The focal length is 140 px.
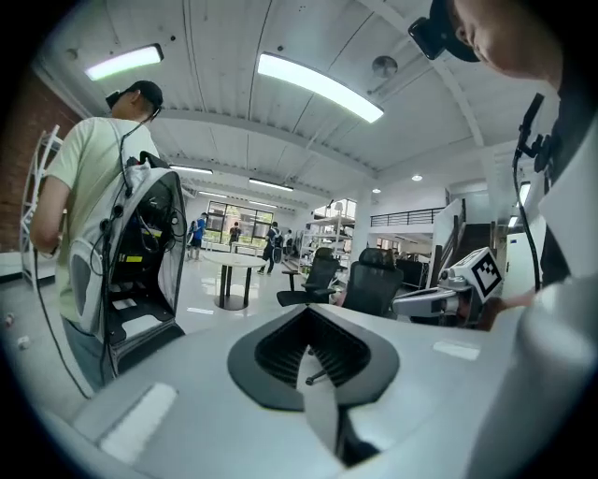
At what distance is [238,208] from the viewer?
495.5 cm

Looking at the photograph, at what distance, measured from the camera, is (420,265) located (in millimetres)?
2926

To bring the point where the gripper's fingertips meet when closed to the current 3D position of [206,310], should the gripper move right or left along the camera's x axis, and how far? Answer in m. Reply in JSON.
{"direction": "left", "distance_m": 1.398}

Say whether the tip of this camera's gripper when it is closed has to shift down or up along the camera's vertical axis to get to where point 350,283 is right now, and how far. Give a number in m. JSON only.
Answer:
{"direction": "down", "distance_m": 0.417}

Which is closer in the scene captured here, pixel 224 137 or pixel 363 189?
pixel 224 137

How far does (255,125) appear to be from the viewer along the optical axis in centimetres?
181.4

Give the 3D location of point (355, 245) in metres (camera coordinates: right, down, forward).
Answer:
(1.203, 0.177, 3.125)

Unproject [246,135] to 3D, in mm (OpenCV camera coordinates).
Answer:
(-1055, -1907, 2175)

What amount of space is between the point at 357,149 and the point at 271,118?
1546 millimetres

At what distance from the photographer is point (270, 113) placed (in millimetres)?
1654

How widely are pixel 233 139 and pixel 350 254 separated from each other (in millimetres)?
3545

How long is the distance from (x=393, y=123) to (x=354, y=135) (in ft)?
2.07

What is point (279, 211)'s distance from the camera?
17.843ft

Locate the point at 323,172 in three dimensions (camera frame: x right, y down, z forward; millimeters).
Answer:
(515, -1634, 3324)

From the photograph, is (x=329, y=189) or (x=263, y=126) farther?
(x=329, y=189)

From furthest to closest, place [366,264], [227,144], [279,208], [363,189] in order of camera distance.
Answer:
1. [279,208]
2. [363,189]
3. [227,144]
4. [366,264]

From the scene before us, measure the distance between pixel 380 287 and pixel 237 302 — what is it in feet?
7.01

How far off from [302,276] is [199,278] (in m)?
3.13

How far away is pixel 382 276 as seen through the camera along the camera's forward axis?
1135 mm

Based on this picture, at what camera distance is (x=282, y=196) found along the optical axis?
506.4 cm

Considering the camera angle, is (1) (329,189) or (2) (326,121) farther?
(1) (329,189)

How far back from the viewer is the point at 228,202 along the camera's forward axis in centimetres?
483.6

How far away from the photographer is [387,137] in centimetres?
173.0

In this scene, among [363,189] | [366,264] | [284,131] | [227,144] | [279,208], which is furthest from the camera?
[279,208]

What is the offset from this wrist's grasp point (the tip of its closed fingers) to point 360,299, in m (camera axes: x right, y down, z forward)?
(0.533, 0.535, 1.113)

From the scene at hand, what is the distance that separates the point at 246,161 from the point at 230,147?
1.986 ft

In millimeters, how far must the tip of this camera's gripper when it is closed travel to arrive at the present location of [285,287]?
3549
